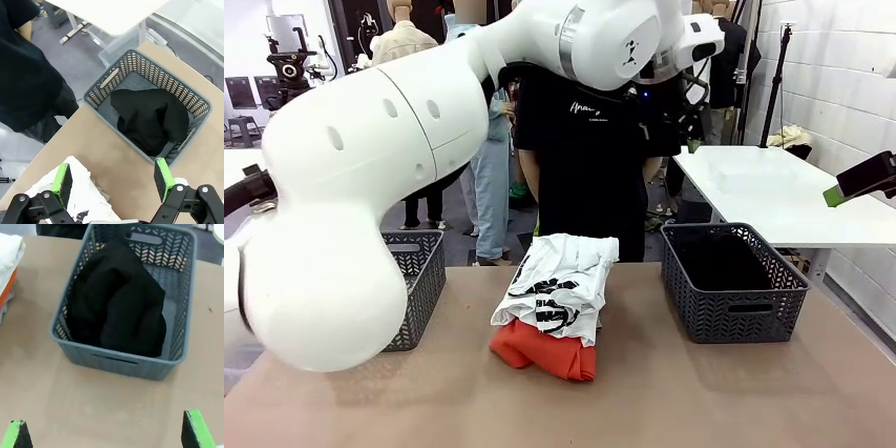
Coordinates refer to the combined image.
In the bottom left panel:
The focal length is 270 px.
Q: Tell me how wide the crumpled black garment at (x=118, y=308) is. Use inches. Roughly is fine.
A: about 6 inches
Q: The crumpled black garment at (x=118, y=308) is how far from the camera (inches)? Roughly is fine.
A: about 16 inches
